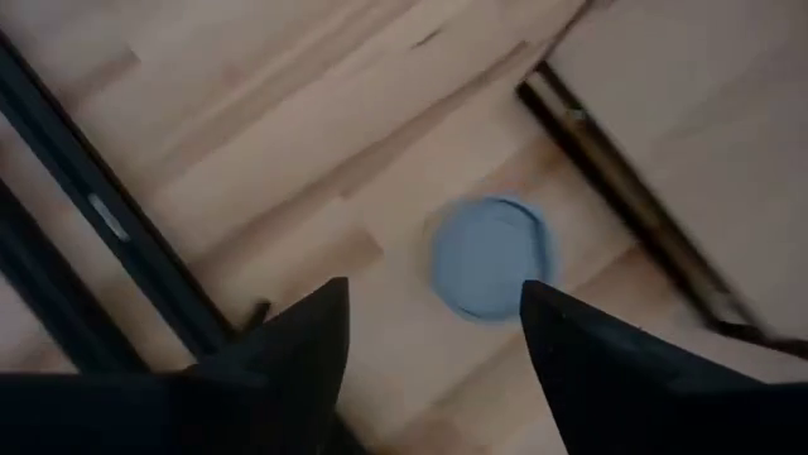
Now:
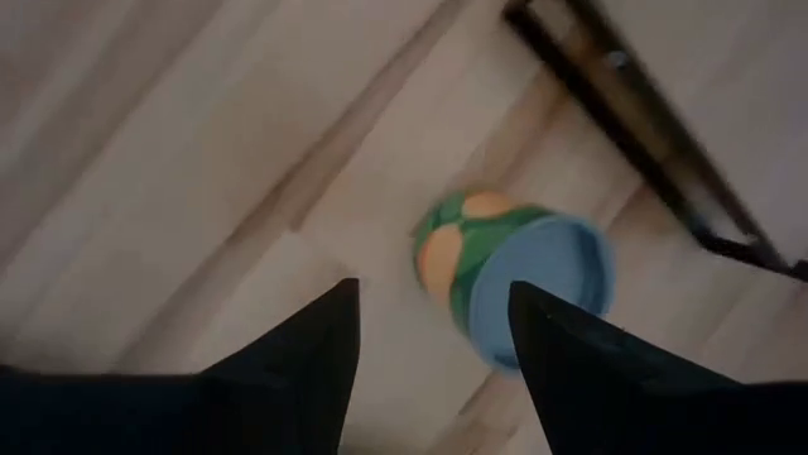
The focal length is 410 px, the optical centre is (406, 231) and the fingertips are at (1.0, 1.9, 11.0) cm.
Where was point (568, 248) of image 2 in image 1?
[526, 233]
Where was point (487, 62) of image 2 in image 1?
[500, 121]
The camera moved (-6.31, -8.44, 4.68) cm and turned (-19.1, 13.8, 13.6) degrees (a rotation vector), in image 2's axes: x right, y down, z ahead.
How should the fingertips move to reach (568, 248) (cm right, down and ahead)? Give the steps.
Match in image 1: (526, 233)
Lens distortion: small
Without the rotation = (526, 233) rotated by (19.1, -13.8, -13.6) degrees = (409, 77)
Disparity in y = 77 - 248 = -171 px
Pixels from centre = 77 - 231 = -154 px
Depth = (focal length × move down - pixels from centre × move ahead) / disparity = (410 × (-8.44) - (-154) × 4.68) / (-171) = (-3460.4 - (-720.72)) / (-171) = -2739.68 / (-171) = 16.0 cm
Right of the camera = (x - centre x) × depth / focal length = (568 - 406) × 16.0 / 410 = 6.3 cm
Down from the camera = (y - centre y) × depth / focal length = (248 - 231) × 16.0 / 410 = 0.7 cm
From the fingertips = (right, down, depth) - fingertips = (6.3, 0.7, 16.0) - (1.0, 1.9, 11.0) = (5.3, -1.2, 5.0) cm
If I closed now, would that point be between the fingertips? no
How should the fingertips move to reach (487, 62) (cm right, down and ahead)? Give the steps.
Match in image 1: (500, 121)
Lens distortion: small
Without the rotation = (500, 121) rotated by (19.1, -13.8, -13.6) degrees = (356, -53)
Disparity in x = 356 - 487 = -131 px
Pixels from centre = 356 - 406 = -50 px
Depth = (focal length × move right - pixels from centre × move ahead) / disparity = (410 × (-6.31) - (-50) × 4.68) / (-131) = (-2587.1 - (-234)) / (-131) = -2353.1 / (-131) = 18.0 cm
Right of the camera = (x - centre x) × depth / focal length = (487 - 406) × 18.0 / 410 = 3.6 cm
Down from the camera = (y - centre y) × depth / focal length = (62 - 231) × 18.0 / 410 = -7.4 cm
From the fingertips = (right, down, depth) - fingertips = (3.6, -7.4, 18.0) - (1.0, 1.9, 11.0) = (2.6, -9.3, 7.0) cm
If I closed now, would that point be between the fingertips? no
